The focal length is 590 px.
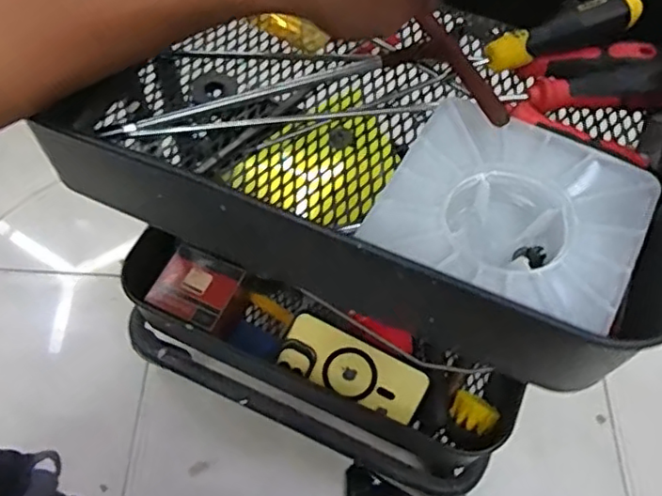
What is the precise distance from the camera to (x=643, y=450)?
765 mm

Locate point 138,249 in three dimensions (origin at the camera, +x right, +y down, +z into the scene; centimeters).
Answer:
(-20.4, 0.1, 61.8)

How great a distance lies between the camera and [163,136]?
1.428 feet

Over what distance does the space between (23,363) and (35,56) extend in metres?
0.590

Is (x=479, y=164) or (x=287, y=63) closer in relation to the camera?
(x=479, y=164)

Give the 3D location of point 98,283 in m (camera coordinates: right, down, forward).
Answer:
(-0.340, 0.051, 0.846)

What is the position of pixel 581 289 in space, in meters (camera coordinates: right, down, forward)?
(0.146, 0.024, 0.358)

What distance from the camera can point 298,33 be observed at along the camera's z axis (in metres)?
0.510

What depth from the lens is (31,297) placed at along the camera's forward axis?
83.6 cm

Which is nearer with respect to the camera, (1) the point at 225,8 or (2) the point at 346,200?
(1) the point at 225,8

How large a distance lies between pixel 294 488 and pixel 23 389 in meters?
0.376

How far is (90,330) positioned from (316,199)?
1.699 ft

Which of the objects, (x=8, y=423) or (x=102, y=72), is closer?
(x=102, y=72)

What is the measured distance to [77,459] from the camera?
720 millimetres

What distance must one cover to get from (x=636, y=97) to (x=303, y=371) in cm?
38.0

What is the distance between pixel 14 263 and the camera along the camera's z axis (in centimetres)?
86.8

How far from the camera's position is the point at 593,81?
438 mm

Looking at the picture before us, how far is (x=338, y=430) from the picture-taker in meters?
0.638

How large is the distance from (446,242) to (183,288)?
1.085 feet

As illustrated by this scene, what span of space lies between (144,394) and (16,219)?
0.377 m

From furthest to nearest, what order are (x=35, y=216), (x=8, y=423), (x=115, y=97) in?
1. (x=35, y=216)
2. (x=8, y=423)
3. (x=115, y=97)

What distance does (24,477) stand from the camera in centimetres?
46.8

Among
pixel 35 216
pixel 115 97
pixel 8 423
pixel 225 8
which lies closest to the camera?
pixel 225 8
